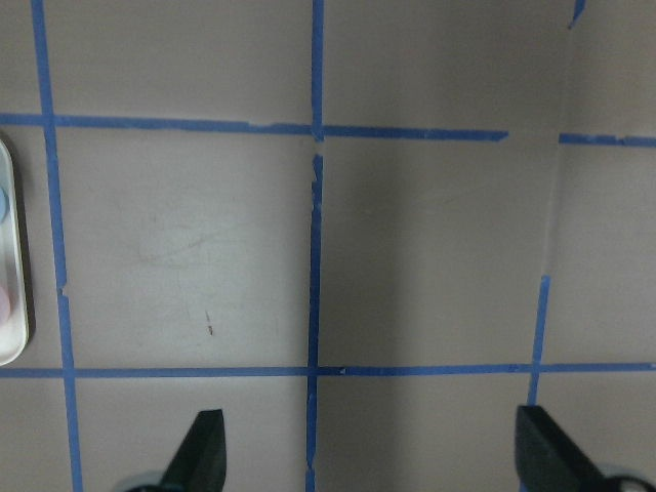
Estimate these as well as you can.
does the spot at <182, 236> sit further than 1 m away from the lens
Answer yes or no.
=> No.
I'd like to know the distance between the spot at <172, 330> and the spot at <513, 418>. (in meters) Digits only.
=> 0.377
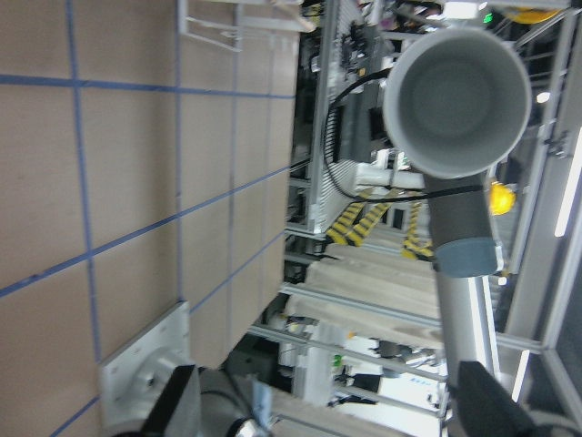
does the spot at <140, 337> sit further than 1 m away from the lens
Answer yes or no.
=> No.
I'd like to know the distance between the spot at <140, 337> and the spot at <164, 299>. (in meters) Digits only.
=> 0.061
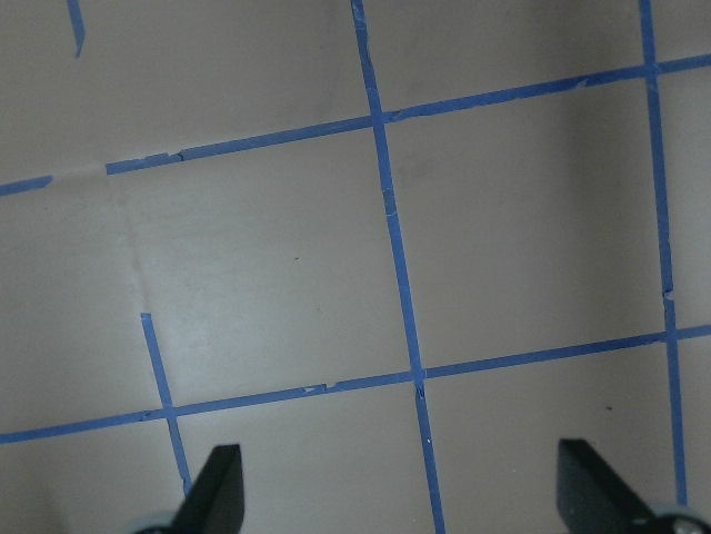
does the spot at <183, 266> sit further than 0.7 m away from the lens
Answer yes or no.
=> No.
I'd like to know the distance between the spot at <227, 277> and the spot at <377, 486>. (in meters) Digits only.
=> 0.255
